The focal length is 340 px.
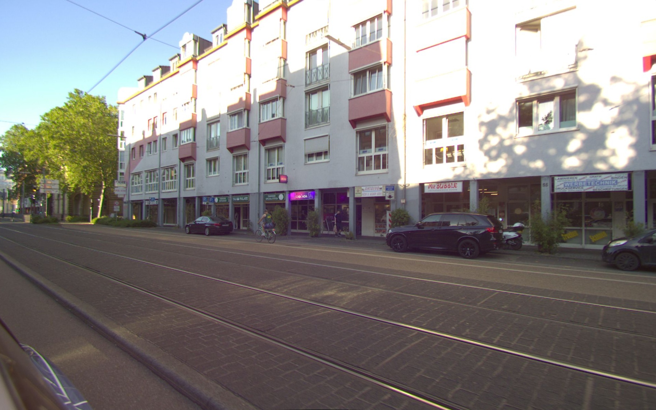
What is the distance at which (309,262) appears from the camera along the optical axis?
13373 mm

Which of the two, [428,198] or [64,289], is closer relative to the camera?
[64,289]

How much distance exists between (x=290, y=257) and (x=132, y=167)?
118 ft

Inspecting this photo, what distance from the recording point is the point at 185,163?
107 feet

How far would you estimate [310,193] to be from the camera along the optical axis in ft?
73.0

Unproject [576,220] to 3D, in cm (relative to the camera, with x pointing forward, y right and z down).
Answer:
(1816, 1354, 87)

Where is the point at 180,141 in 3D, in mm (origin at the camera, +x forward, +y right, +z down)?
(33644, -14021, -5951)

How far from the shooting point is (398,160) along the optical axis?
59.3 feet

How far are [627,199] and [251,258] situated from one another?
16.1m

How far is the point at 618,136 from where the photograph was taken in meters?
12.3

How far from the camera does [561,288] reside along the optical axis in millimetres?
8680

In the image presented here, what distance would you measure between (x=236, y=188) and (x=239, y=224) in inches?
303

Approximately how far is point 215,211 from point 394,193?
1801cm

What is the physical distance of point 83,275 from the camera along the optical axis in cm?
945

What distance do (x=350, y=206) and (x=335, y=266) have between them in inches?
315

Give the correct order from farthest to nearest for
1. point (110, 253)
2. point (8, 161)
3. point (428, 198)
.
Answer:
1. point (8, 161)
2. point (428, 198)
3. point (110, 253)

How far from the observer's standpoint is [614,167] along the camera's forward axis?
12319 mm

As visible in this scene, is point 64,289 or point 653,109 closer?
point 64,289

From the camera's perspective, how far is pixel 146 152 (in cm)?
3986

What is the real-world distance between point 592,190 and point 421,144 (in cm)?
720

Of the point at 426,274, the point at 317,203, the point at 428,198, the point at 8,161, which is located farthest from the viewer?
the point at 8,161

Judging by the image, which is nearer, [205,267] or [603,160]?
[205,267]

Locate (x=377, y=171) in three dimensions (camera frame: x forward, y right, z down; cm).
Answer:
(1987, 318, -187)
